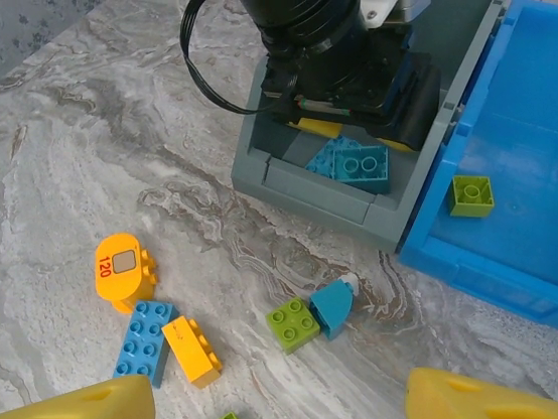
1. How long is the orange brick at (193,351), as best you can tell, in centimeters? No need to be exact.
5
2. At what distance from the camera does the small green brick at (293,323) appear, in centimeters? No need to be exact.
30
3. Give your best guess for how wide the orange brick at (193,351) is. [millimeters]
25
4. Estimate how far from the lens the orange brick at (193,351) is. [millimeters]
285
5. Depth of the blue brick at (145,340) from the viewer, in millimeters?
304
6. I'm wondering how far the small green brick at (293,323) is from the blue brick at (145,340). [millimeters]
116
